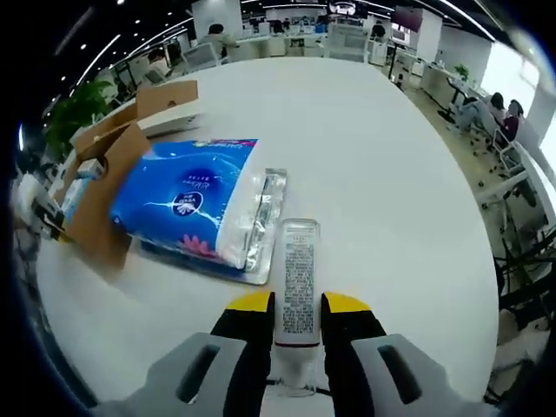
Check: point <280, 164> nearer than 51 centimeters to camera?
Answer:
Yes
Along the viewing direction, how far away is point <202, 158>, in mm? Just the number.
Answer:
121
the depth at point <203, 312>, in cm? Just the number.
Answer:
12.5
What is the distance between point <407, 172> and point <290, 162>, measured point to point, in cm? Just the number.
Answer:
14.9
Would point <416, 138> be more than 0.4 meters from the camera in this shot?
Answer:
No
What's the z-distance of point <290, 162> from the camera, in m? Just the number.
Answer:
0.205
